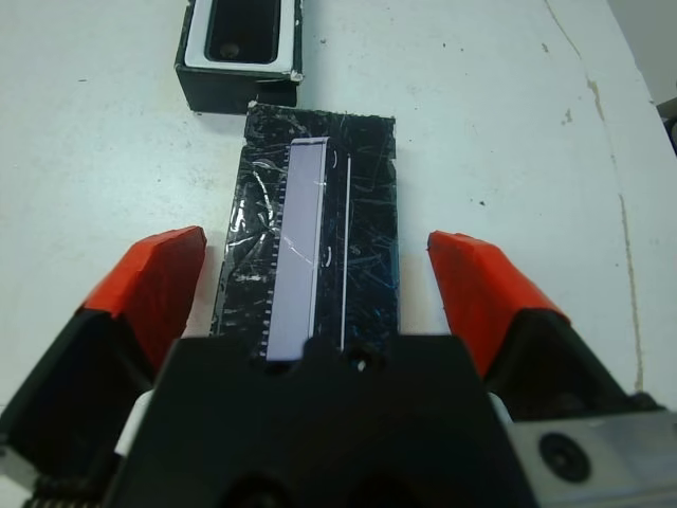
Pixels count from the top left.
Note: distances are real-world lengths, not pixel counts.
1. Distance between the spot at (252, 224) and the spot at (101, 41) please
roughly 13.4 centimeters
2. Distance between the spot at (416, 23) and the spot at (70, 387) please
roughly 21.8 centimeters
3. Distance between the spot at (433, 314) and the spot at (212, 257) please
roughly 8.9 centimeters
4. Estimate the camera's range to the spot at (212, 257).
Close to 12.3 centimeters.
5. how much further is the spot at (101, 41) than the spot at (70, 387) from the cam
I'd say 8.7 centimeters.
